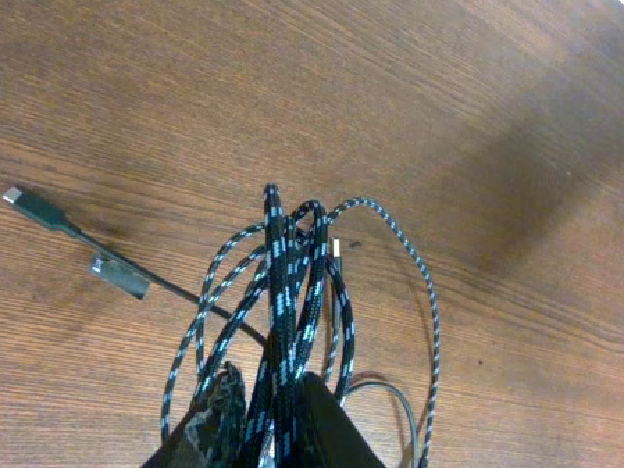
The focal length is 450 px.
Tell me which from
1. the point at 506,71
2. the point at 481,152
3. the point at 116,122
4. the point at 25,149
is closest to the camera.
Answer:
the point at 25,149

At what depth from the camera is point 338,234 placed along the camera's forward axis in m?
0.331

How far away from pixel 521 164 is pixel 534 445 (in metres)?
0.265

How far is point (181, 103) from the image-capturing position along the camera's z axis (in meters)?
0.276

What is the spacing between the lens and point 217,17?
293mm

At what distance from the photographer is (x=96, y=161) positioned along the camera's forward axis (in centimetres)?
24.7

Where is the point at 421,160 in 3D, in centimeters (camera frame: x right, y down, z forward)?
(9.0, -6.1, 38.2)

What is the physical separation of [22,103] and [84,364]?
145 mm

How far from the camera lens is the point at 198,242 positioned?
0.275 m

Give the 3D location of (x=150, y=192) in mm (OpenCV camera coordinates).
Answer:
(-96, -25, 262)

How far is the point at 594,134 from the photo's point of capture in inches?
20.76

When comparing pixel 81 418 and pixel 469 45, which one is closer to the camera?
pixel 81 418

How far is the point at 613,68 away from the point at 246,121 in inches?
19.44

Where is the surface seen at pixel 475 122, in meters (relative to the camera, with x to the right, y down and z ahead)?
(0.148, -0.101, 0.421)

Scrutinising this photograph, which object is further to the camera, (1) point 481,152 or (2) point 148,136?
(1) point 481,152

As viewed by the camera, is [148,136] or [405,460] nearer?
[148,136]

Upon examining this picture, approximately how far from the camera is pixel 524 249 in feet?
1.464

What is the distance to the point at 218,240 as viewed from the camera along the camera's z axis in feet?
0.927

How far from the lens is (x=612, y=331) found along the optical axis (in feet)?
1.695

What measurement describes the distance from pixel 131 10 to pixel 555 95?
429mm

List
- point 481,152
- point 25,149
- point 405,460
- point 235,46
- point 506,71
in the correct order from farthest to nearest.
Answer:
point 506,71
point 481,152
point 405,460
point 235,46
point 25,149

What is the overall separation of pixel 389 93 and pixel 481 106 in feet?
0.364

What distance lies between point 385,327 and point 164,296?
0.561 feet
